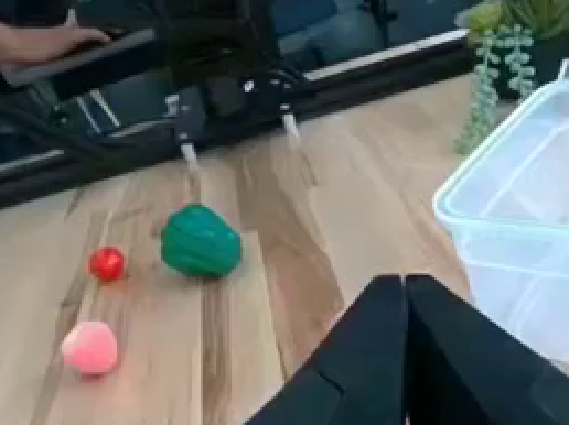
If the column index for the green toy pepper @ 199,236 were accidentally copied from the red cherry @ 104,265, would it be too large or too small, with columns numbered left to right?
too small
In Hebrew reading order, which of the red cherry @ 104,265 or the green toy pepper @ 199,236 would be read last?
the red cherry
